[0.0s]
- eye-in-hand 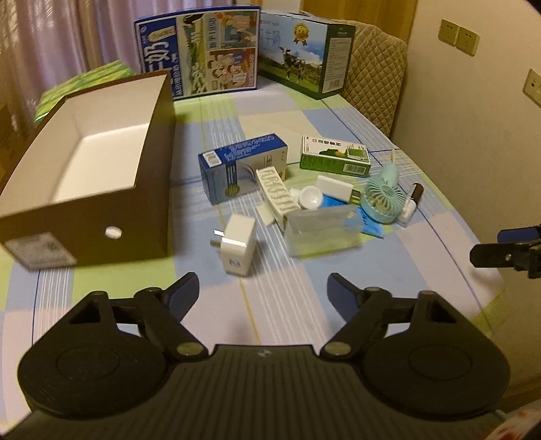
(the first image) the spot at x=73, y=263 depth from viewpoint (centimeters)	25.6
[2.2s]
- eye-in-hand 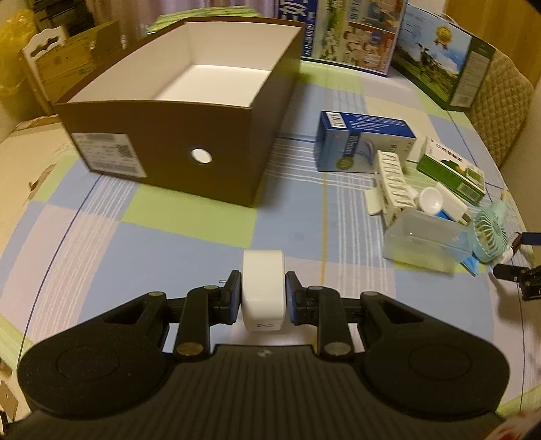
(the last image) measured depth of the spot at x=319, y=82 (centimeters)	44.2
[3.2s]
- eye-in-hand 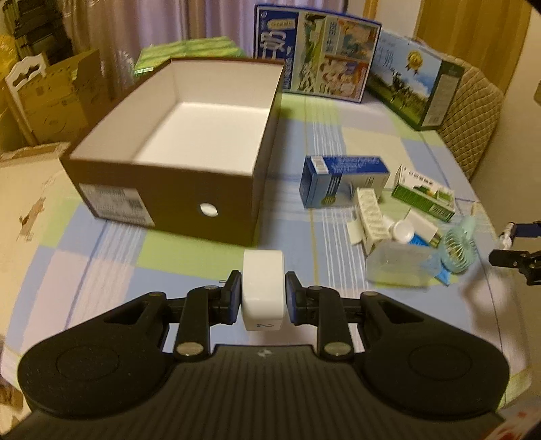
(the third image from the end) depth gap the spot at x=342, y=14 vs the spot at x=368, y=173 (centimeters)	20.9
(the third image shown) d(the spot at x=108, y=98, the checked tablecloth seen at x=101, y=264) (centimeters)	121.6
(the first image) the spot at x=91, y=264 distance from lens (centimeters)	26.6
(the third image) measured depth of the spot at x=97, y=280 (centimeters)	26.0
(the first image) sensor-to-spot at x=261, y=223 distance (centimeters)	33.4
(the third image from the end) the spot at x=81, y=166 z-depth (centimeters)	39.3
